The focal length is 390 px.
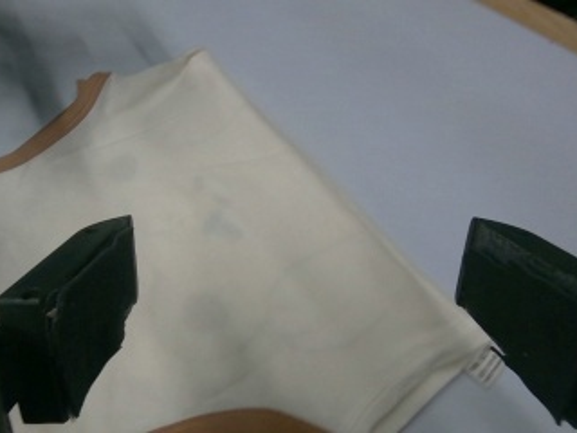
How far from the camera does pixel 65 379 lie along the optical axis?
2.39 inches

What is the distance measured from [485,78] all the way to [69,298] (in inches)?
13.62

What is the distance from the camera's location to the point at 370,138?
272 millimetres

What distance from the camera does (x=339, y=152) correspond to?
0.862 feet

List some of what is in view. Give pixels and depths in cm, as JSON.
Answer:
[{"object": "small white label", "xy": [487, 363], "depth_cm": 18.8}, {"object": "fabric", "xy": [237, 271], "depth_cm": 20.5}]

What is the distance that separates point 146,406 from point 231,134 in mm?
173

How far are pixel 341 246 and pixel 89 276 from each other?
0.164 m

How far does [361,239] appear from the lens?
22.3cm

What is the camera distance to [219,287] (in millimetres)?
199

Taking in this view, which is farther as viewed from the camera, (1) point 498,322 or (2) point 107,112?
(2) point 107,112

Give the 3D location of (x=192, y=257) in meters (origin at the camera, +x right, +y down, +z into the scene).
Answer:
(-0.052, 0.022, 0.208)

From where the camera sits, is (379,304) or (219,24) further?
(219,24)

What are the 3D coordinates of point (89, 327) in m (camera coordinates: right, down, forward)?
(-0.036, 0.020, 0.068)

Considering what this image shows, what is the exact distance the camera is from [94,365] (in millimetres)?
69

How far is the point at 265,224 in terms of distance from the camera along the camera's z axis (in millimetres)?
224

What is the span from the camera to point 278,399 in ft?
0.560

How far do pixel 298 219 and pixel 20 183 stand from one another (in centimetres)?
17.3

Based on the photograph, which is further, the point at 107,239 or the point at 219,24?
the point at 219,24
